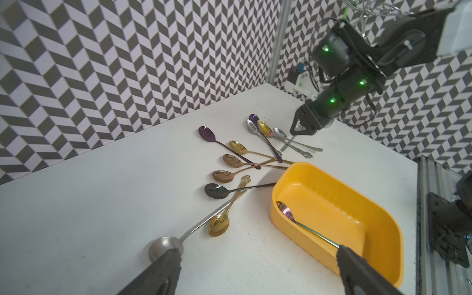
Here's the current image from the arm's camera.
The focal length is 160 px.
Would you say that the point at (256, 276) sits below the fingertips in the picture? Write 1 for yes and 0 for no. 1
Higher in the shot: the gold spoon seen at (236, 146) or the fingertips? the gold spoon seen at (236, 146)
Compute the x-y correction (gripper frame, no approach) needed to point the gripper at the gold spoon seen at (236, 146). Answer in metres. 0.03 left and 0.10 down
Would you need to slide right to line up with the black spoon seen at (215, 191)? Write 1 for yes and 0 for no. 0
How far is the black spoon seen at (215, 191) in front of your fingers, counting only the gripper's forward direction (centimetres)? 22
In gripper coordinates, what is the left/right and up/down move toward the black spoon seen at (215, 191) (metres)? 0.07 left and 0.13 down
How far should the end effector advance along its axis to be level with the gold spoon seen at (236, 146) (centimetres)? 36
